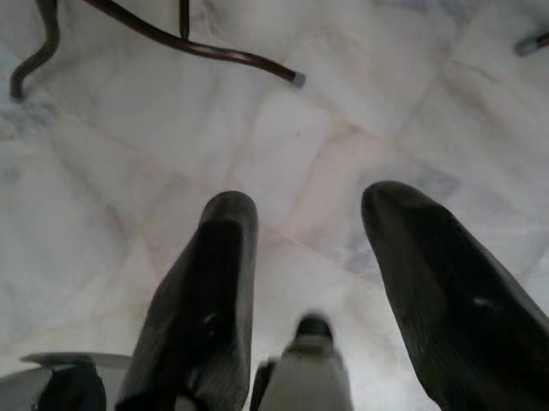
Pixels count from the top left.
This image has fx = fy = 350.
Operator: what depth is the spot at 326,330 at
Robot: Estimated at 649 mm.
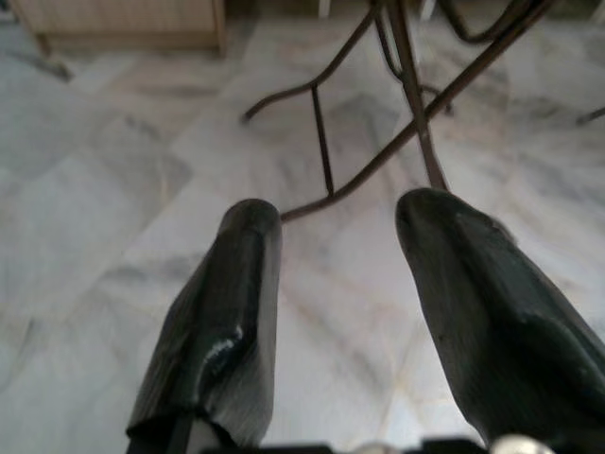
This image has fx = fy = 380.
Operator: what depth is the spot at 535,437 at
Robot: Estimated at 94 mm.
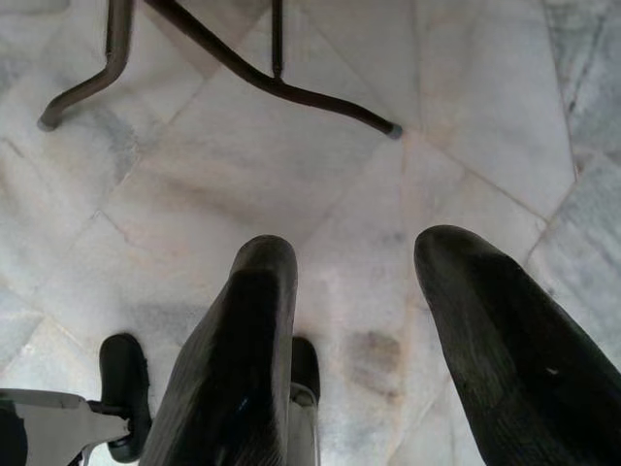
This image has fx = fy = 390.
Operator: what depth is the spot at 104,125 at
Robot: Estimated at 704 mm.
